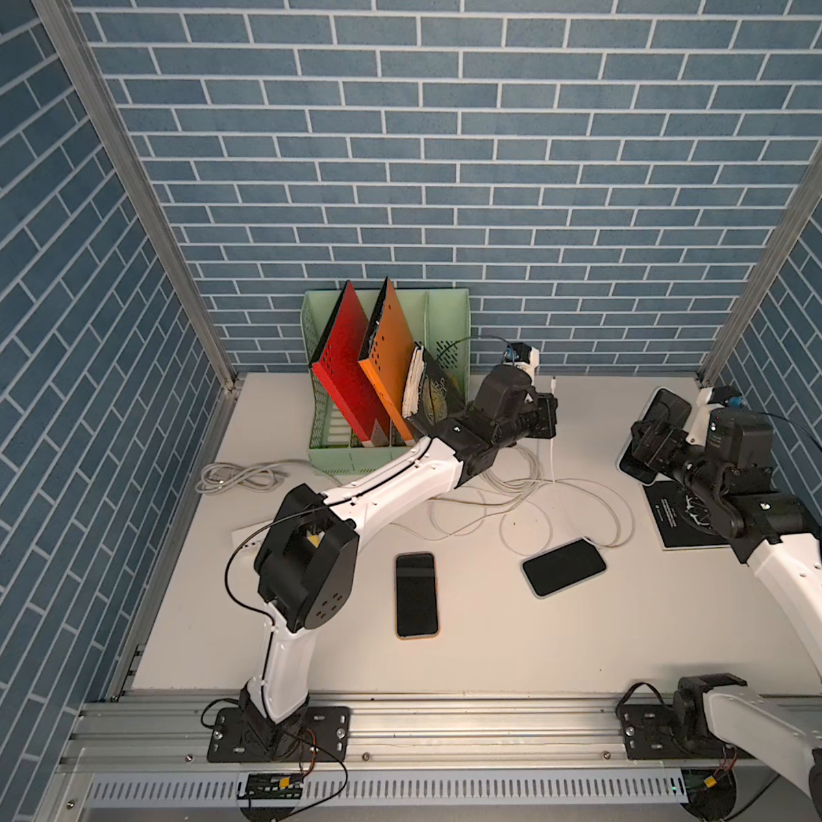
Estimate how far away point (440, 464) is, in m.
0.608
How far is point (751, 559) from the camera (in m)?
0.540
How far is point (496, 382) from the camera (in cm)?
65.1
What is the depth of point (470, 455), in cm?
63.3
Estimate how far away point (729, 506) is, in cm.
56.0
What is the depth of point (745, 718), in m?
0.579
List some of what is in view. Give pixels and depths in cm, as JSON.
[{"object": "phone with orange case", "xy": [415, 573], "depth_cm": 90.3}]
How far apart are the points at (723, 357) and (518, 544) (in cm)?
70.1
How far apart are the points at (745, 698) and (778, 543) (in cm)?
24.3
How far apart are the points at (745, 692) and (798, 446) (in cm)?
52.6
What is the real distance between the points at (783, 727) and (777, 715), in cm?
2.5
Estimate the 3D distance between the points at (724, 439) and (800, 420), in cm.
50.8
